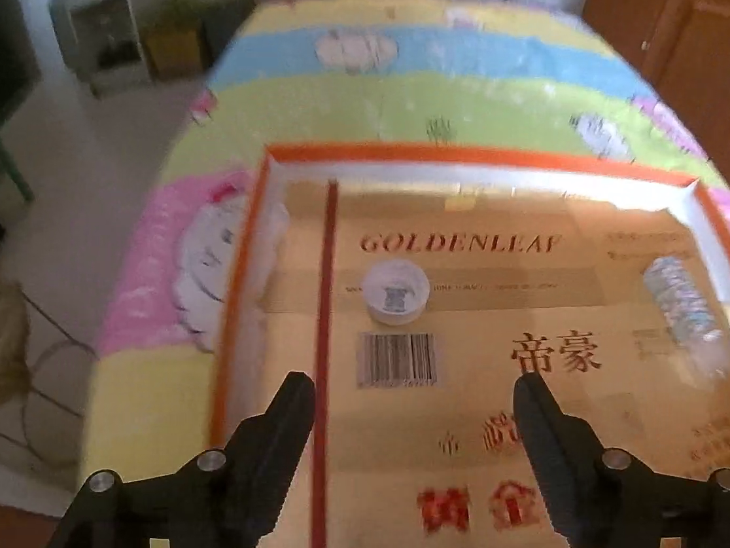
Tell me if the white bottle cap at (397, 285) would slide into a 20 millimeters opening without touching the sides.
no
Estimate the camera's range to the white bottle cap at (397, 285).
~190 millimeters
